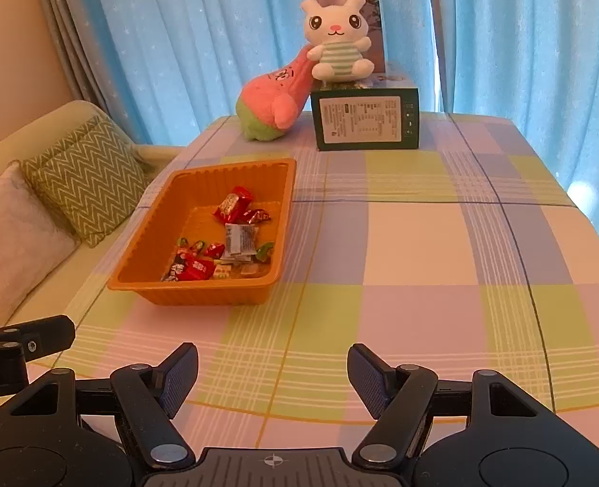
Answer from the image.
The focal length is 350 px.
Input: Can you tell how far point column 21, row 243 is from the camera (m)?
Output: around 0.95 m
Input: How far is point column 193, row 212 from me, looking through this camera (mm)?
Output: around 593 mm
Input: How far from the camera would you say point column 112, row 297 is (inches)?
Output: around 18 in
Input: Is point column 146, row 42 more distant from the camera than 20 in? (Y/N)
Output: Y
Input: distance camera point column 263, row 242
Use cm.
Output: around 51 cm
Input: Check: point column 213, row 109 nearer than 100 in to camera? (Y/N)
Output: Y
